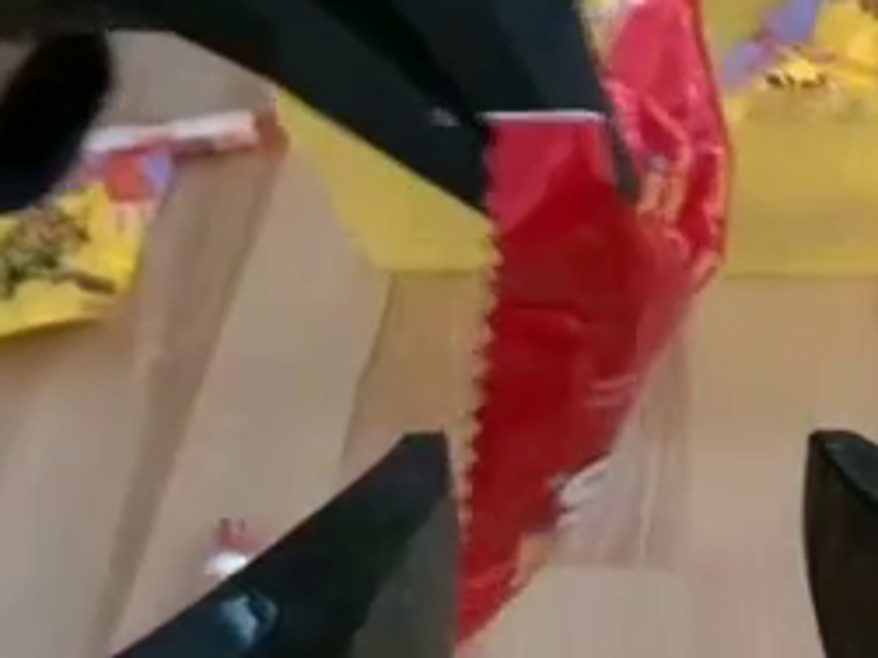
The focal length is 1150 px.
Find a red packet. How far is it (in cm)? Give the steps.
Pixel: (606, 260)
Opposite edges: (494, 281), (693, 295)
Span in the image = sqrt((693 - 494)**2 + (295 - 281)**2) = 199 px
Real span ~ 2.1 cm
Depth = focal length * real span / span in the image = 1150 * 2.1 / 199 = 12.1 cm
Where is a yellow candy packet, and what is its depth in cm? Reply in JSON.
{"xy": [40, 267], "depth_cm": 32.9}
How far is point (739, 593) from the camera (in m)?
0.25
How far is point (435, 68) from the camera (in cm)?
12.8
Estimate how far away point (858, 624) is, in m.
0.10
